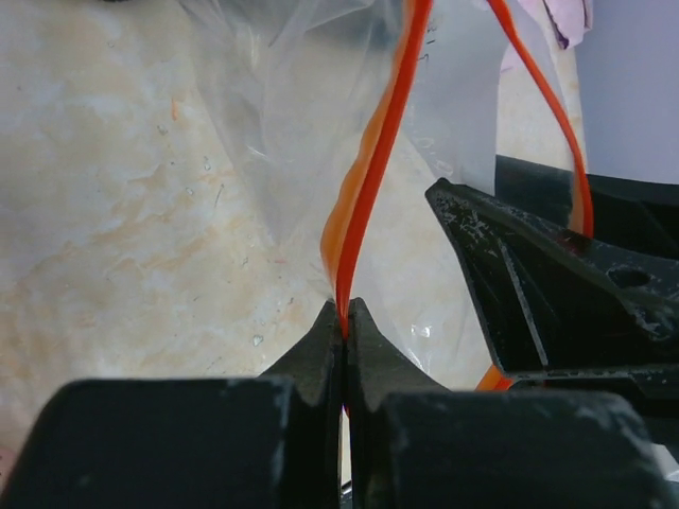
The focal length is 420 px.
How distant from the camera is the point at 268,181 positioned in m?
0.35

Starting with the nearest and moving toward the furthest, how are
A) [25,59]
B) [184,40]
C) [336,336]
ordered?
[336,336] → [25,59] → [184,40]

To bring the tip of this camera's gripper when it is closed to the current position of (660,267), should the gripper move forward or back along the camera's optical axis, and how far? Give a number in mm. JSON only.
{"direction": "back", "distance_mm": 37}

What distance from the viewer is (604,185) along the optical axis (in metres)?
0.15

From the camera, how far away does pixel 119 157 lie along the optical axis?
28.2 centimetres

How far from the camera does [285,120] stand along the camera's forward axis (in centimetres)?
35.4

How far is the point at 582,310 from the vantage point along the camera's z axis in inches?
5.08

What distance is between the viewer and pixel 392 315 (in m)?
0.42

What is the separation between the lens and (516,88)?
54.1 centimetres

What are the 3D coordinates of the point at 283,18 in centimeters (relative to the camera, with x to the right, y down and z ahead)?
(-5.2, -20.1, 34.9)

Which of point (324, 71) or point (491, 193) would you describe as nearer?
point (491, 193)

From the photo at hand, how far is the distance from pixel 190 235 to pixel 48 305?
0.327 feet

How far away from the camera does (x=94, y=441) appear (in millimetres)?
31

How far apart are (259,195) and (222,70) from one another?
0.10m

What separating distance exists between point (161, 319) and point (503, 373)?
239 mm

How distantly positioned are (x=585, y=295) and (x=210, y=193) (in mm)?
268

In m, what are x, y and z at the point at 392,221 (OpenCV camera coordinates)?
(0.048, -0.035, 0.422)

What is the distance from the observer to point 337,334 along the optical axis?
0.357 ft

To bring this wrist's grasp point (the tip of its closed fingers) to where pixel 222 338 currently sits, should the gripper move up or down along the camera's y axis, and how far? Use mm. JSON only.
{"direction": "down", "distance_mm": 47}

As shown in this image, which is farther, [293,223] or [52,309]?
[293,223]

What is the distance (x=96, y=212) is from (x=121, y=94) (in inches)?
3.27

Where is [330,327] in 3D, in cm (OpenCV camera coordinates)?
(-0.4, 2.0, 11.4)

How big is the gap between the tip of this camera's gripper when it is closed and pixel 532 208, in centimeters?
8.3

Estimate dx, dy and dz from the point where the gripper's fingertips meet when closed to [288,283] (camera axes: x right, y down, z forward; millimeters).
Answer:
(-50, 5, 207)

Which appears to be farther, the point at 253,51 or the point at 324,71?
the point at 324,71

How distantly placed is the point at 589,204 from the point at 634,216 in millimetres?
15

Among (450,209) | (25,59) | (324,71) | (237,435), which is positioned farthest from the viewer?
(324,71)
